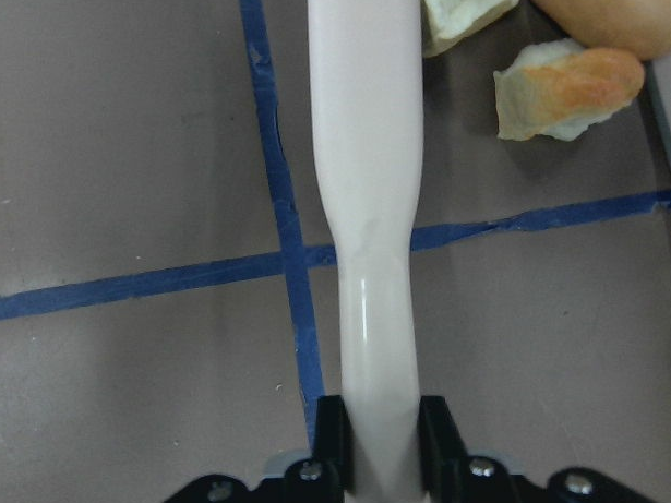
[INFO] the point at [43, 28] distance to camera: 22 cm.
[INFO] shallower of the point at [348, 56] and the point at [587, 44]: The point at [348, 56].
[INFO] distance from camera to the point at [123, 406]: 21 cm.
